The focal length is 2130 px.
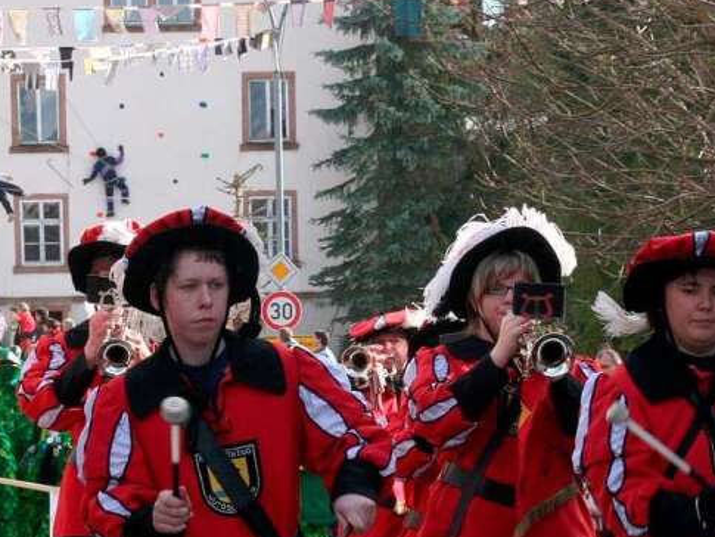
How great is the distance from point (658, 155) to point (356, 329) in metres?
4.84

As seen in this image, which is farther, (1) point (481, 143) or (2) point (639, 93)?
(1) point (481, 143)

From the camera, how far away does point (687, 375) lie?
5.44m

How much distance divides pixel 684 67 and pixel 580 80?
0.98 meters

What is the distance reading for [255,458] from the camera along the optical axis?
5.54m

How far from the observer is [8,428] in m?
15.9

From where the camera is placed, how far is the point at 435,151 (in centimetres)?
4694

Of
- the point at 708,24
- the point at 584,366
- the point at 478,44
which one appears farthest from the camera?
the point at 478,44

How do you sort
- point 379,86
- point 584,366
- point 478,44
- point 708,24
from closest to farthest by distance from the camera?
1. point 584,366
2. point 708,24
3. point 478,44
4. point 379,86

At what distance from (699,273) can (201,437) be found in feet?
4.46

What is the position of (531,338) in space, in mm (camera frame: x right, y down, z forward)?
(529, 213, 6458)

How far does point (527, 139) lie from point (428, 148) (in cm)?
3116

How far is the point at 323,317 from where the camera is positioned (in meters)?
50.6

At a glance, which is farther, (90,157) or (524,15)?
(90,157)

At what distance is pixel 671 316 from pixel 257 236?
1152 mm

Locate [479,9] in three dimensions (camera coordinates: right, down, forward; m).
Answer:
(0.89, -1.87, 15.46)

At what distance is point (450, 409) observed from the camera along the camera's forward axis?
662cm

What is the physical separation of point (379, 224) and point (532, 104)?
3164cm

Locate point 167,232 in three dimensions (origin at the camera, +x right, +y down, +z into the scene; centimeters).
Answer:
(-50, -10, 565)

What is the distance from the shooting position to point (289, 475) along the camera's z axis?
558cm

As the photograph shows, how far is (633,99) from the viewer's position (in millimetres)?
14925

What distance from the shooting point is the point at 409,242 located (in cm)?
4696

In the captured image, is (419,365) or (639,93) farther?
(639,93)
